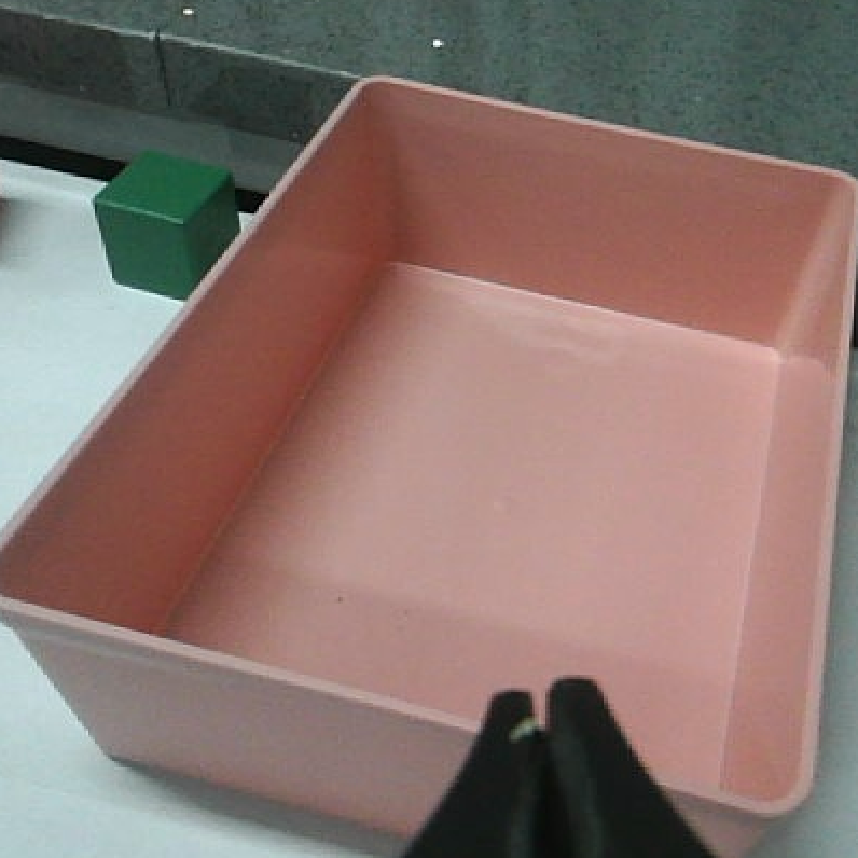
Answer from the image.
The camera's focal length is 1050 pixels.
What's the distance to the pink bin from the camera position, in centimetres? 48.2 cm.
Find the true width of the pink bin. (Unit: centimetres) 23.8 cm.
